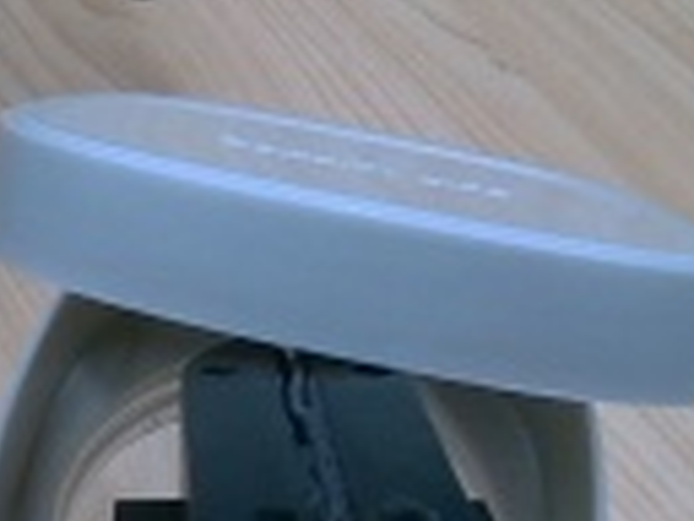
1. Verify: the spot at pixel column 225, row 13 has smaller depth from the camera than the lid located at column 371, row 246. (Y/N)
N
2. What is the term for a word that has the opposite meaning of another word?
A word with the opposite meaning of another is called an antonym.
3. closer to camera: the spot at pixel column 328, row 474 or the spot at pixel column 127, row 344?
The spot at pixel column 328, row 474
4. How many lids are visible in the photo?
One lid.
5. Checking: how far is the spot at pixel column 46, row 257 from my camera right now? In millimetres, please.
104 millimeters
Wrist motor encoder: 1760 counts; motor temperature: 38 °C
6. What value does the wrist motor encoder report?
The wrist motor encoder reports 1760 counts.
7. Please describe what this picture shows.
A blurry close-up shows a pale blue-grey lid tilted over an open, light-coloured container, with dark gripper parts at the bottom and a wood-grain surface behind.
